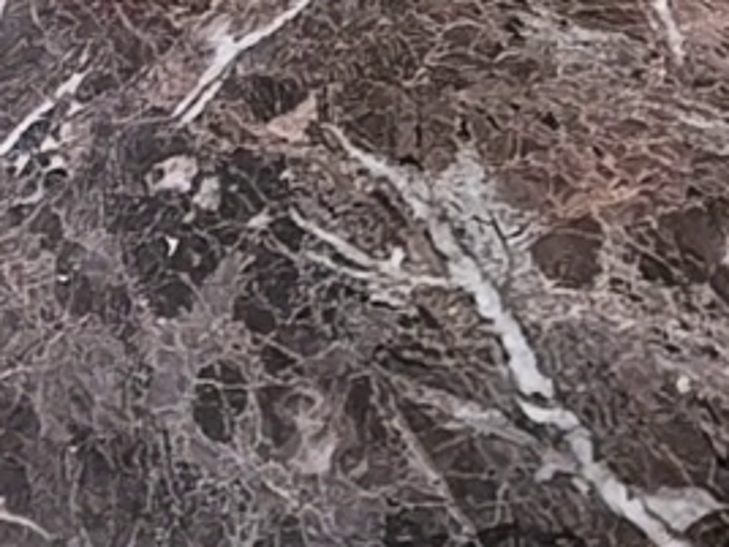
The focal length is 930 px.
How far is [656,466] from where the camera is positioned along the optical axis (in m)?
0.165

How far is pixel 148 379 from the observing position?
8.63 inches

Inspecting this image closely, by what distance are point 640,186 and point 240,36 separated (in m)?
0.129

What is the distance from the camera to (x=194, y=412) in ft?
0.689

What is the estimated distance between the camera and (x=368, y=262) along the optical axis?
0.693 feet

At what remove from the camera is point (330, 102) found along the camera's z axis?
239mm

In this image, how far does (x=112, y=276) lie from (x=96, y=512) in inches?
2.47

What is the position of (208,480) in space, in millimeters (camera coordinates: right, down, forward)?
(-35, 45, 201)

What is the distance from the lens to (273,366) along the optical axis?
208mm

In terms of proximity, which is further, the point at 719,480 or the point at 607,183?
the point at 607,183

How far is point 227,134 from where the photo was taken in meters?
0.247

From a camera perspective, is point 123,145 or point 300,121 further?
point 123,145

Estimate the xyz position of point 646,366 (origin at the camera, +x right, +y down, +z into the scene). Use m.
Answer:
(0.055, 0.018, 0.175)

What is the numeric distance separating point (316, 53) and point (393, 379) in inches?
3.97

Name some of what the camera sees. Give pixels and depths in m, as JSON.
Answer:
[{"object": "marble table", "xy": [499, 333], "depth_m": 0.191}]

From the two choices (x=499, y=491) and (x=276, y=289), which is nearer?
(x=499, y=491)

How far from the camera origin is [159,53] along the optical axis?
276mm

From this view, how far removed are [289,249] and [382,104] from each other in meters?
0.044
